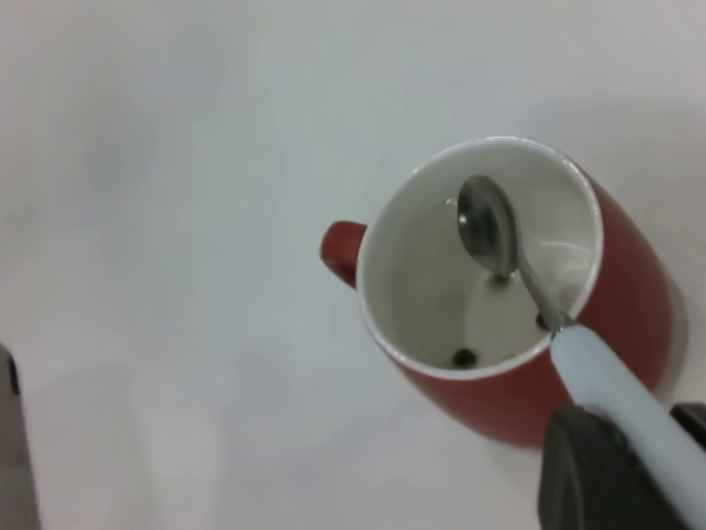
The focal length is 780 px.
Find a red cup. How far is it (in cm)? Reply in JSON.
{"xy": [433, 304], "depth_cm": 26.7}
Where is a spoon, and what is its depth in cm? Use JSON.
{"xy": [682, 468], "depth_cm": 11.3}
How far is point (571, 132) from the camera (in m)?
0.33
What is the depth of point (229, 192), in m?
0.43
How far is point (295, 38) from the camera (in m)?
0.44
